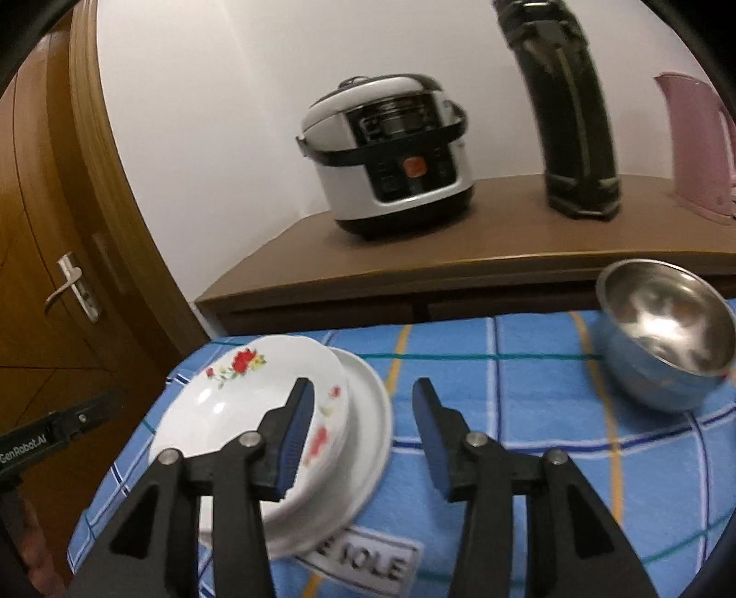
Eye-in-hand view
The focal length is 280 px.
Q1. I want to know how far the plain plate at 368,414 is from the camera. Round it.
A1. 19 cm

Q2. What depth does the camera see the worktop at 529,414 at? Round it.
A2. 14 cm

Q3. What's the 3D distance the worktop at 529,414 to the spot at 408,379? Round it.
A3. 9 cm

Q4. Is the spot at 408,379 nearer to the camera than the spot at 451,250, or the other way round?
A4. the spot at 408,379

Q5. I'd like the distance from the camera to the spot at 126,220. Round it.
A5. 30 cm

